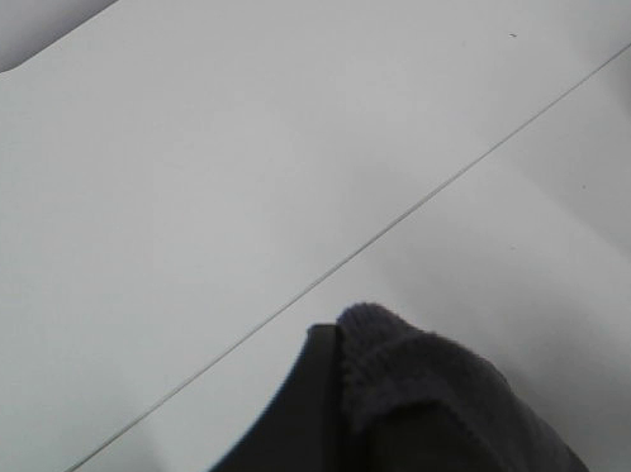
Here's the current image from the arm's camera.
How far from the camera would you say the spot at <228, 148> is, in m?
0.693

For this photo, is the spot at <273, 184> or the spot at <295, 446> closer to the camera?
spot at <295, 446>

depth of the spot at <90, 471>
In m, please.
0.562

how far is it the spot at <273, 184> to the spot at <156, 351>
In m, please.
0.198

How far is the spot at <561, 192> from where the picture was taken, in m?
0.542

